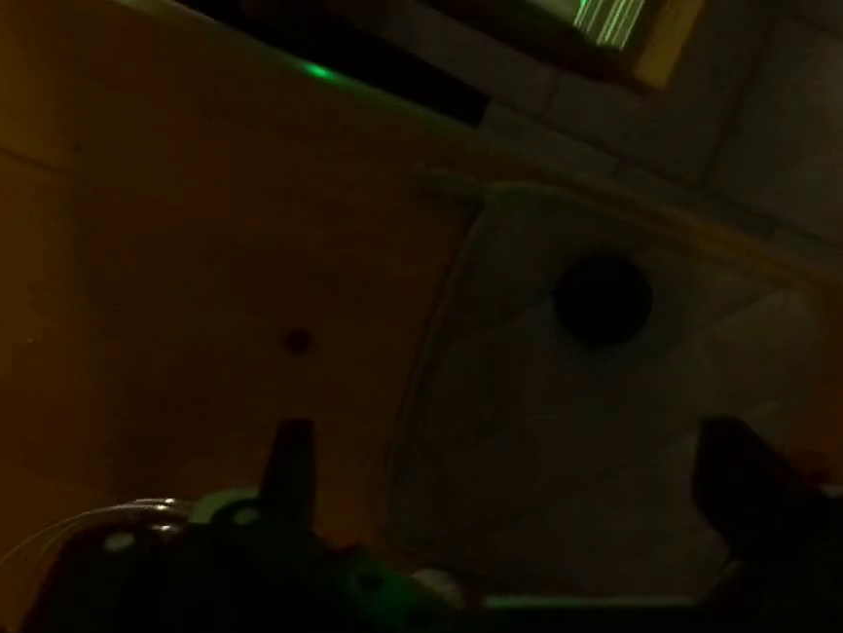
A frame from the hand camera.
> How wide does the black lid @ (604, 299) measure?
48 mm
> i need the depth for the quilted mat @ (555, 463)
394 mm
